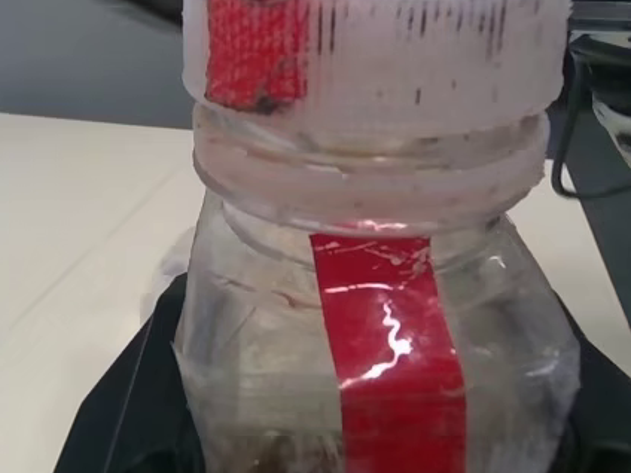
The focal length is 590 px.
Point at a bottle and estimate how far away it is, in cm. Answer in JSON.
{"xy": [356, 247], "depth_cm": 6.0}
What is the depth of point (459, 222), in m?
0.060
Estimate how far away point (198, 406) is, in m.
0.061
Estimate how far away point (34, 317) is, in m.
0.392
